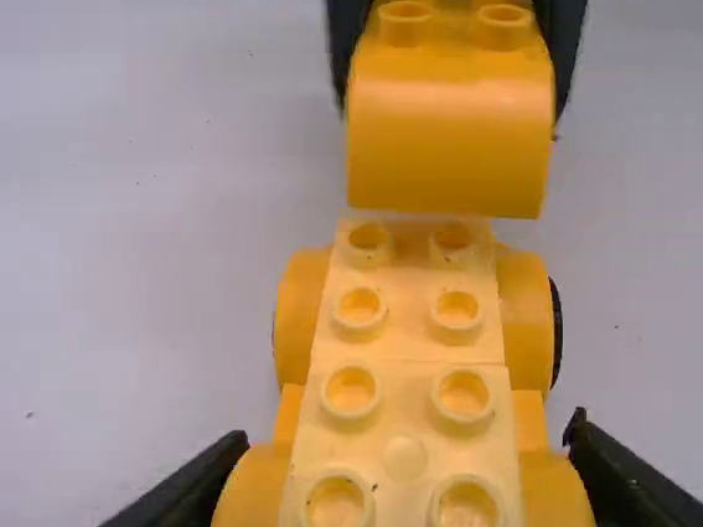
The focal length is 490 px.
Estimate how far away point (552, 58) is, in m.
0.085
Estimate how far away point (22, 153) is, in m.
0.192
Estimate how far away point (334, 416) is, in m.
0.068
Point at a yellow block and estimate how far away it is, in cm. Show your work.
Position in the image: (450, 107)
Endpoints: (348, 91), (553, 100)
Span in the image = √((553 - 348)² + (100 - 91)²) = 205 px
True span ≈ 3.2 cm
Distance = focal length × true span / span in the image = 490 × 3.2 / 205 = 7.6 cm
